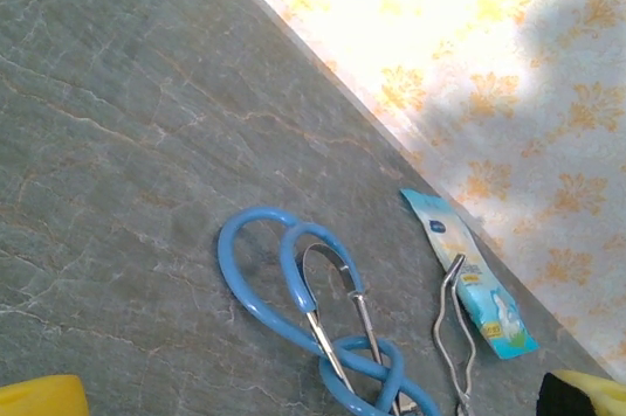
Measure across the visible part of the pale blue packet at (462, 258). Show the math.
Physical span ≈ 17.5 cm
Edge pixels: (423, 193), (520, 354)
Apparent span = √((520 - 423)² + (354 - 193)²) = 188 px
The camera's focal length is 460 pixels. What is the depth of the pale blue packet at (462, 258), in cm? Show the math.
Distance = focal length · physical span / apparent span = 460 · 17.5 / 188 = 42.8 cm
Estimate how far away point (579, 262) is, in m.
0.528
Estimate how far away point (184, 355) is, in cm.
22.2
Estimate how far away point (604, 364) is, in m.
0.573
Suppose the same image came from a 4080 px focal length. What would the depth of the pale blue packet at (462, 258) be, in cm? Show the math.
Distance = focal length · physical span / apparent span = 4080 · 17.5 / 188 = 379.8 cm
